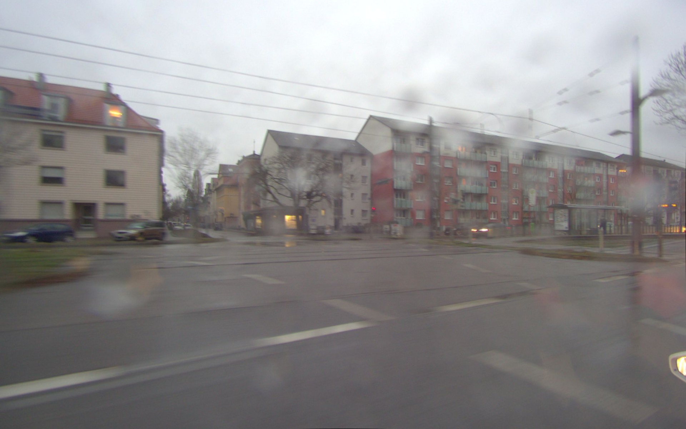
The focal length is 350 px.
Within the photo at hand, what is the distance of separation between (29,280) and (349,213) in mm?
47521

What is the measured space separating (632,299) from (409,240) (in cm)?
1535

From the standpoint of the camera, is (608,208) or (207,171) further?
(608,208)

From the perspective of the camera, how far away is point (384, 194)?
51.4 meters

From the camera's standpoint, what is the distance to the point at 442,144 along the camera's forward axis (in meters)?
55.7

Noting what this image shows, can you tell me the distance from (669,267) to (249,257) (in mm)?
13337

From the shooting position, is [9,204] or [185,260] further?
[9,204]

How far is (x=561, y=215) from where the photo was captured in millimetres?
30506

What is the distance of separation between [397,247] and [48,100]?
12.5 metres

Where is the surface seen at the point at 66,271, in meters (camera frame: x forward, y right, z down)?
(7.82, -6.22, 1.16)

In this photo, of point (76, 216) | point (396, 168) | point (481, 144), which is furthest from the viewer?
point (481, 144)

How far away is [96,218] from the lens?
32334 millimetres

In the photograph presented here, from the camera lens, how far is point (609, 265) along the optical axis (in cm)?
1109

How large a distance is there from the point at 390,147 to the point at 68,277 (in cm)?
4656

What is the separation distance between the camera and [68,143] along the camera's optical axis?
103 feet

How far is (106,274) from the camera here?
313 inches

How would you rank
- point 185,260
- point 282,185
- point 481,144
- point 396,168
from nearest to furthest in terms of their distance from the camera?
1. point 185,260
2. point 282,185
3. point 396,168
4. point 481,144

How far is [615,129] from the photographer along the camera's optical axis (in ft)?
46.7

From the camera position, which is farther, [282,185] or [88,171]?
[282,185]

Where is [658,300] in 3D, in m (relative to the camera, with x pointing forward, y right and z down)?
(6.59, 5.87, 1.50)

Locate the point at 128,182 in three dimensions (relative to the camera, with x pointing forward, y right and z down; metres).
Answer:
(33.60, -20.70, -3.19)

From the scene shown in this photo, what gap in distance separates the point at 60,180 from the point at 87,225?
180 inches

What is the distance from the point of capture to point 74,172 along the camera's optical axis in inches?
1245
